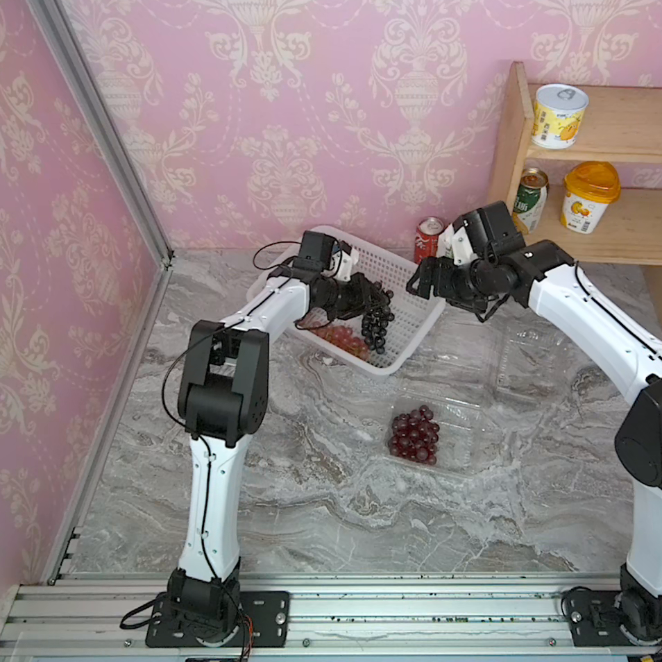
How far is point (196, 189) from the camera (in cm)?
112.4
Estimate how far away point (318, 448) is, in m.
0.92
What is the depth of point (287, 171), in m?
1.09
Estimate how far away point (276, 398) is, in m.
0.99
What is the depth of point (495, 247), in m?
0.69
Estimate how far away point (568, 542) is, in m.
0.82
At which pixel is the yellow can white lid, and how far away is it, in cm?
(558, 111), 72.8 cm
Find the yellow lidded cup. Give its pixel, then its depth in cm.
(590, 187), 89.6 cm
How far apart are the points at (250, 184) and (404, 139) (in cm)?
34.9
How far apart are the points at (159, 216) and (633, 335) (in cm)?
103.9
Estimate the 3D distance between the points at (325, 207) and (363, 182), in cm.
11.3
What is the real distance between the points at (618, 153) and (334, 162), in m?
0.55
